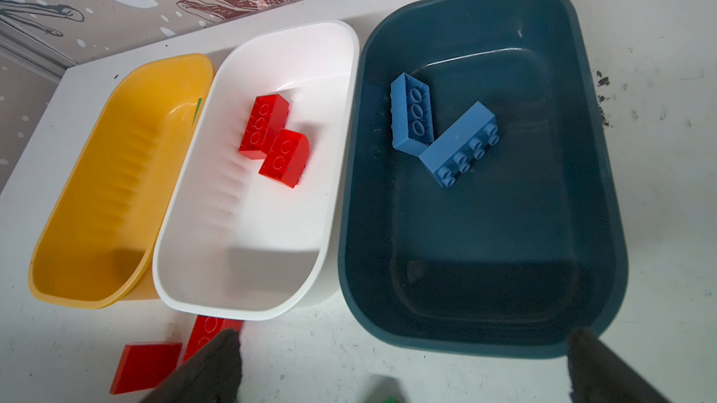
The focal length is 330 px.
> Which border of the frame, right or left, lies furthest from the white container at pixel (x=247, y=245)?
right
> To back off from the long blue lego at pixel (x=460, y=145), should the gripper head right or left in the camera's view?
left
> Which half of the photo could be discarded by mistake without losing the part of the blue tub at pixel (x=479, y=266), left or right?
left
